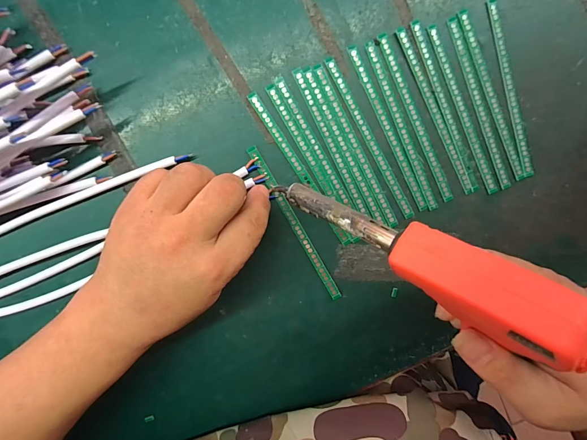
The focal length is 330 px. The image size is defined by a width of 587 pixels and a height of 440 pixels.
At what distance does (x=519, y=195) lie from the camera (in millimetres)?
265

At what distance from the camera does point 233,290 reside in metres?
0.261

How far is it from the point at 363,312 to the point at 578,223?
19.1 cm

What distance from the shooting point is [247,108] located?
0.244 metres

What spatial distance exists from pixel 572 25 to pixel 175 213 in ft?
1.052

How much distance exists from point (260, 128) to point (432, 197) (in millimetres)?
143

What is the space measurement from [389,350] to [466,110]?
0.201 meters

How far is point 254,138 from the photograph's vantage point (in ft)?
0.810

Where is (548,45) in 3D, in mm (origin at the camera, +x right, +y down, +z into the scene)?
(196, -134, 253)

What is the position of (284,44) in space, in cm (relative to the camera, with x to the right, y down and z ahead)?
(-0.7, -12.9, 24.2)

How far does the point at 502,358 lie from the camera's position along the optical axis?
0.175 m

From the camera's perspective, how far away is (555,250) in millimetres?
270

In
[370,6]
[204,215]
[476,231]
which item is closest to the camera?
[204,215]

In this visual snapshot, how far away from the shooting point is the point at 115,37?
0.237 m

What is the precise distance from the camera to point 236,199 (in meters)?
0.194

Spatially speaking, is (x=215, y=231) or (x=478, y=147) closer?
(x=215, y=231)

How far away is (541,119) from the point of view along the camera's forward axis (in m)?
0.257

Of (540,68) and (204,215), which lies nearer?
(204,215)

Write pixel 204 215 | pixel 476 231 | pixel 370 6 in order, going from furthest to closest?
1. pixel 476 231
2. pixel 370 6
3. pixel 204 215

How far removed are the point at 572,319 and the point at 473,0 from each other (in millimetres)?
235

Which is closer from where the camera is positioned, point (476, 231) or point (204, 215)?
point (204, 215)

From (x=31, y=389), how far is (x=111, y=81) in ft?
0.682

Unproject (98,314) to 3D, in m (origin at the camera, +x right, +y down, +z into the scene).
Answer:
(-0.118, 0.057, 0.198)
